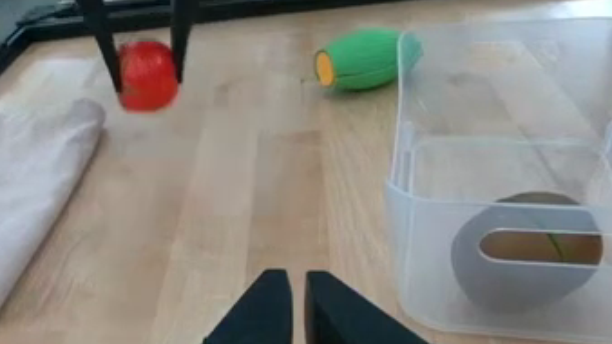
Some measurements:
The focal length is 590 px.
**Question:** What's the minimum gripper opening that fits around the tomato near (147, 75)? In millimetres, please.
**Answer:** 35 millimetres

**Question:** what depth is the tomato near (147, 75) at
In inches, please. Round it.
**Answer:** 16 inches

